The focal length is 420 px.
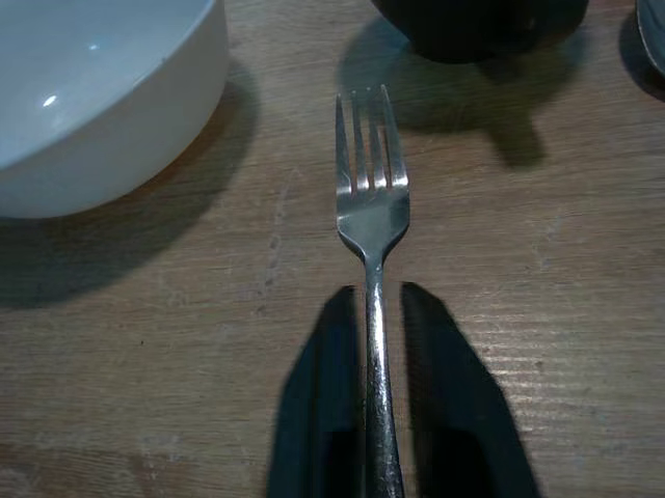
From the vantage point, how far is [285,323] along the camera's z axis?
0.112 metres

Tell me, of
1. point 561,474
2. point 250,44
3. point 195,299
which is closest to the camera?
point 561,474

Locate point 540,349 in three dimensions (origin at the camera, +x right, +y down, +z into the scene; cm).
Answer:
(5.0, 2.5, 10.0)

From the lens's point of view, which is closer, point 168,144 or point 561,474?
point 561,474

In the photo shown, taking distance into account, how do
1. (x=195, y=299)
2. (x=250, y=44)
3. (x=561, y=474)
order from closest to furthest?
(x=561, y=474) < (x=195, y=299) < (x=250, y=44)

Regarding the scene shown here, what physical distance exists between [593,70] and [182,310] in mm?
147

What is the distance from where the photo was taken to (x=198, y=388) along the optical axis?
111 millimetres

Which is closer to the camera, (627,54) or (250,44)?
(627,54)

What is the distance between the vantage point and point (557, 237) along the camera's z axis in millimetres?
111

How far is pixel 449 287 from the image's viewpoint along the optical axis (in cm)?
10.9

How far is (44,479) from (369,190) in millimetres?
115

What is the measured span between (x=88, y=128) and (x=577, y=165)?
129mm

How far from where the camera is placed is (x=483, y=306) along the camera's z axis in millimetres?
107

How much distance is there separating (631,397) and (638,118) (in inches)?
3.16

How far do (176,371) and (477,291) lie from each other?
0.083 meters

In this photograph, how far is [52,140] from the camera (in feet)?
0.327

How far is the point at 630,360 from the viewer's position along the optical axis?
0.317 ft

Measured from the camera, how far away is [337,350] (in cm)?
8.3

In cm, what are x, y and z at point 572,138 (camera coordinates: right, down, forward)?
(7.1, -3.1, 12.5)

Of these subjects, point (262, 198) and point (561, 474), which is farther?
point (262, 198)

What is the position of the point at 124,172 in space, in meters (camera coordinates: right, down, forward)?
(-0.061, -0.021, 0.124)

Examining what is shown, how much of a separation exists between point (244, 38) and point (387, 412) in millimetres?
167

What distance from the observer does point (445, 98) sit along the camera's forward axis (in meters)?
0.141
